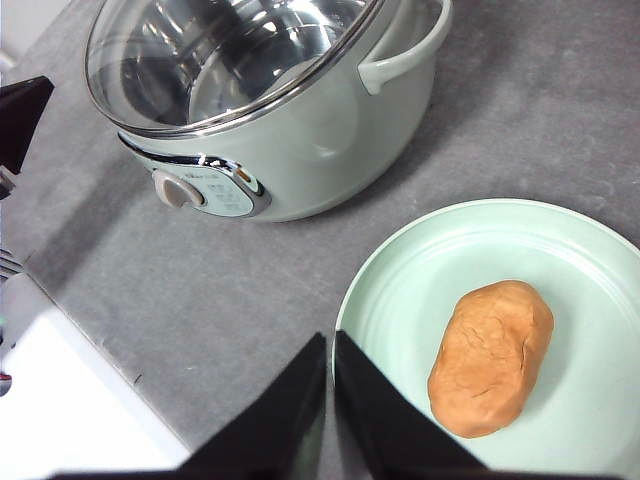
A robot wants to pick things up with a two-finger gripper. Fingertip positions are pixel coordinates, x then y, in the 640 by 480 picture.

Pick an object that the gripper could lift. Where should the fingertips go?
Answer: [[430, 335], [560, 384]]

